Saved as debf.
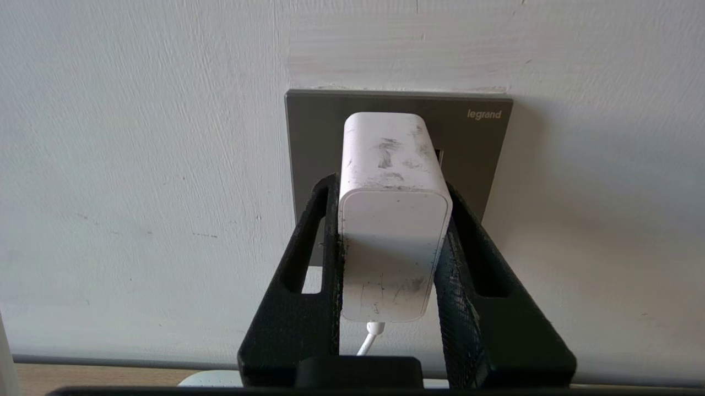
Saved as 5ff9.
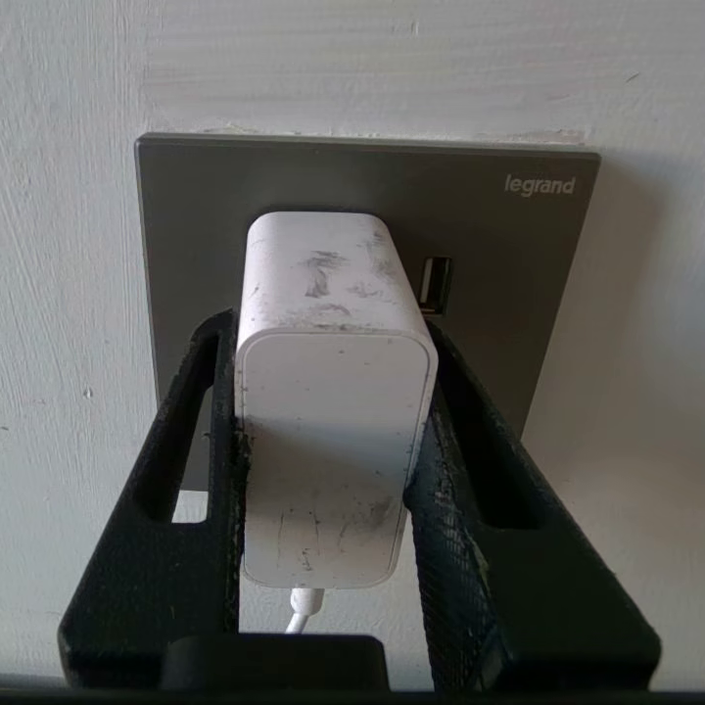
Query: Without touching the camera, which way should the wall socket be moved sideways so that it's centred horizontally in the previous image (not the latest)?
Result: left
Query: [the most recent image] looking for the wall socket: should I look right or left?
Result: left
